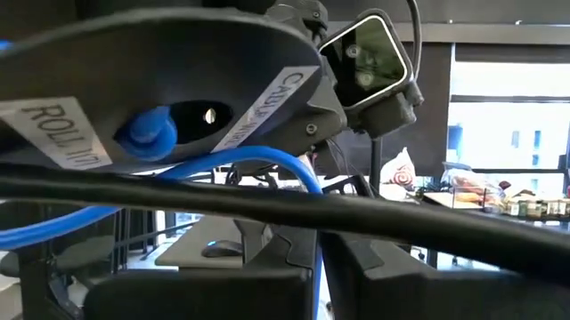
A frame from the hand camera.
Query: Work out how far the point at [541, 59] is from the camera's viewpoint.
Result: 10.2 feet
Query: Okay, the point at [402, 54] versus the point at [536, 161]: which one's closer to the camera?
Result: the point at [402, 54]
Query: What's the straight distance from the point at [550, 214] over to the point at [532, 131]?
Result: 6.6 feet
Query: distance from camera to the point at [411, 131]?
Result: 10.3 feet
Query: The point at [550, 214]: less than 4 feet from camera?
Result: no
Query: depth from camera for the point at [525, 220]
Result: 5.8 feet
